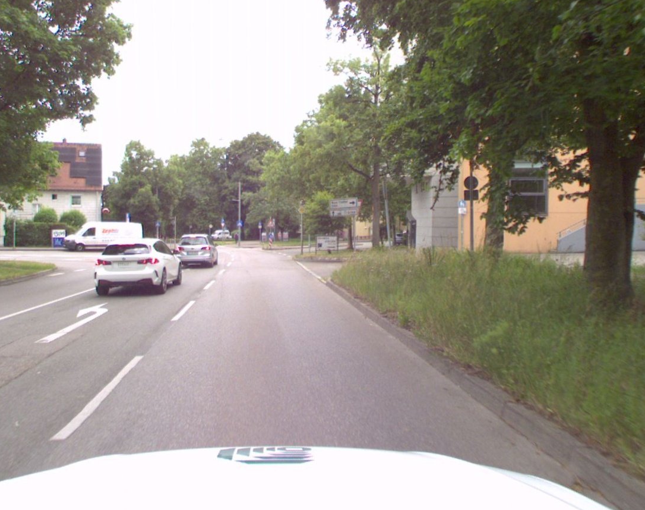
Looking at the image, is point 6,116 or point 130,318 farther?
point 6,116

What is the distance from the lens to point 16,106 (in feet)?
60.0

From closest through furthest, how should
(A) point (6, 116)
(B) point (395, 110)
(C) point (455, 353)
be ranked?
(C) point (455, 353) < (B) point (395, 110) < (A) point (6, 116)

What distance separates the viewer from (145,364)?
675 centimetres

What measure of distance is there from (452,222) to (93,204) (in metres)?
42.6

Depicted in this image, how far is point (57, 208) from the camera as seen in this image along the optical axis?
2376 inches

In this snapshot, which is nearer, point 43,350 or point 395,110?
point 43,350

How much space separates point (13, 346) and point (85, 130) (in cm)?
1545

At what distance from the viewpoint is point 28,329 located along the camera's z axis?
9527 millimetres

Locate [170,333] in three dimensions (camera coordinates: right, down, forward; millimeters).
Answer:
(-2455, 1212, 8924)

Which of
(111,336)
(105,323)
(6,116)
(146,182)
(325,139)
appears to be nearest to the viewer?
(111,336)

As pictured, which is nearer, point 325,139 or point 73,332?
point 73,332

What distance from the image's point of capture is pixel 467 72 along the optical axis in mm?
5825

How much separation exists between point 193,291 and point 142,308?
343cm

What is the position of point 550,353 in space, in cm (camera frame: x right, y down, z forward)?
(186, 81, 516)

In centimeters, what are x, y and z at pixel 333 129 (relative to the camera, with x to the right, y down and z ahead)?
(31, -573, 2663)

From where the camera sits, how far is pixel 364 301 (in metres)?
12.0

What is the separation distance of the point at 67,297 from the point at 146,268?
255 centimetres

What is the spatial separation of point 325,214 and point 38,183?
16579mm

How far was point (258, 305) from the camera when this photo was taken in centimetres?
1256

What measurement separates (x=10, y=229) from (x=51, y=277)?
29570 mm

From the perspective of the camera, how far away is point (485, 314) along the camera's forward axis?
22.6 ft

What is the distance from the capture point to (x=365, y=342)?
8271 millimetres
